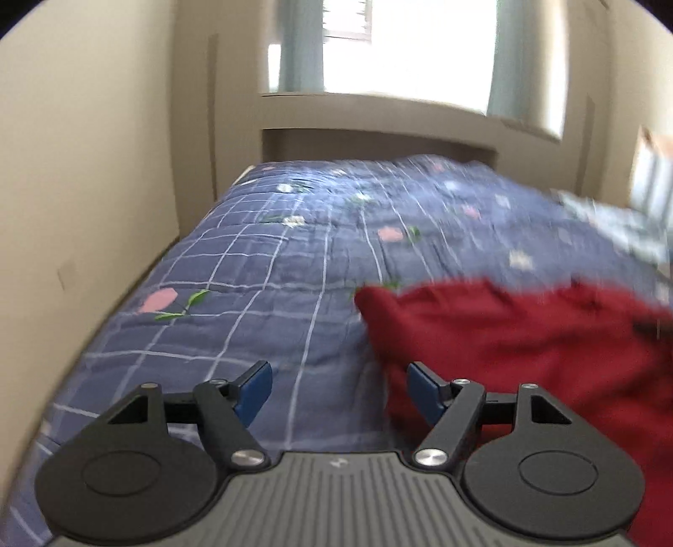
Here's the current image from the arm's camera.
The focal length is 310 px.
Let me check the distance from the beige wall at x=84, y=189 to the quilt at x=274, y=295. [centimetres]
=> approx. 109.1 cm
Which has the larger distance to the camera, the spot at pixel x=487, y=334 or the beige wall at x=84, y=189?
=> the beige wall at x=84, y=189
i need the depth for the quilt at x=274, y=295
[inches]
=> approx. 12.5 in
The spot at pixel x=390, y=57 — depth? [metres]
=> approx. 1.686 m
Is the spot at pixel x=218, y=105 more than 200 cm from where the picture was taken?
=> no
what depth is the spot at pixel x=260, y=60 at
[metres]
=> approx. 1.258 m
